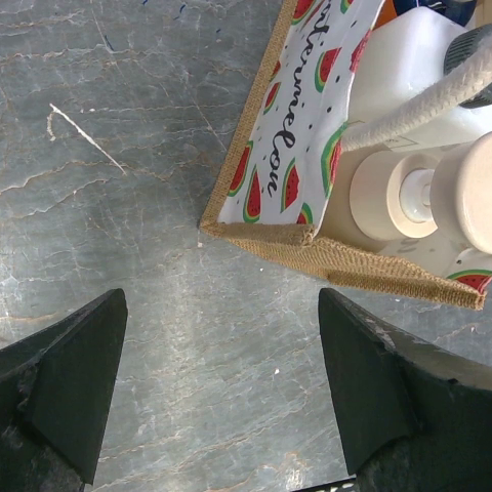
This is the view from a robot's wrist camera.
> Can you tell me the distance from the gripper's fingers to the white bottle @ x=401, y=62? (Unit: millimetres) A rough figure will do. Number only.
140
> How far must you still advance to be level with the canvas bag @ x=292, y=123? (Unit: millimetres) A rough figure will do. Number only.
127
> From the wrist camera, does the canvas bag show up left or right of the gripper?
right
